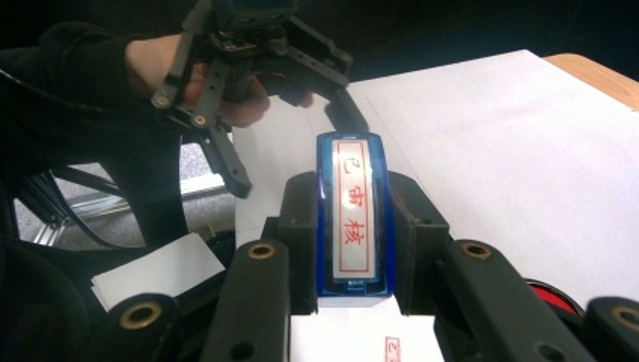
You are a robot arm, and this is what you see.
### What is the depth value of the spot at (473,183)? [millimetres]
It's 343 mm away.

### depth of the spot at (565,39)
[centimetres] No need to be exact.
Estimated at 114 cm.

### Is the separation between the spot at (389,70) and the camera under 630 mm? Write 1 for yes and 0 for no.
0

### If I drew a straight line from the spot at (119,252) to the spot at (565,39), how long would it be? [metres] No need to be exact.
About 1.46 m, straight-line.

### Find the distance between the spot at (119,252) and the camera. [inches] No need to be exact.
The spot at (119,252) sits about 14 in away.

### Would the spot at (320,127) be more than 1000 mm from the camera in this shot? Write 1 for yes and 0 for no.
0

